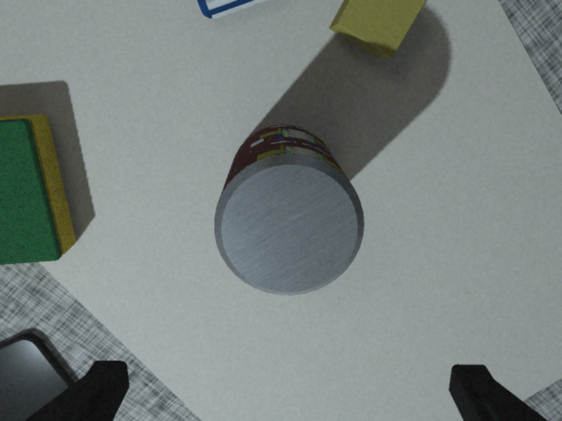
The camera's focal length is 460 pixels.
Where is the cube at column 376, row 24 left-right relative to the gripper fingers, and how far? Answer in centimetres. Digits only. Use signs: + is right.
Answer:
4.9
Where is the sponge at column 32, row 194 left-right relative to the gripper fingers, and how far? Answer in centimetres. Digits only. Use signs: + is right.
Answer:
-16.5
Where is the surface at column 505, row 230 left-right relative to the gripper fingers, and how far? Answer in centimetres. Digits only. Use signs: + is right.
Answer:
16.2
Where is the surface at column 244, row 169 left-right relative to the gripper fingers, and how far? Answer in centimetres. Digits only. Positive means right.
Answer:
-2.1
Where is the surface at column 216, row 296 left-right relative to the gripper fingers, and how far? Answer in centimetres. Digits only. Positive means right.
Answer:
-5.6
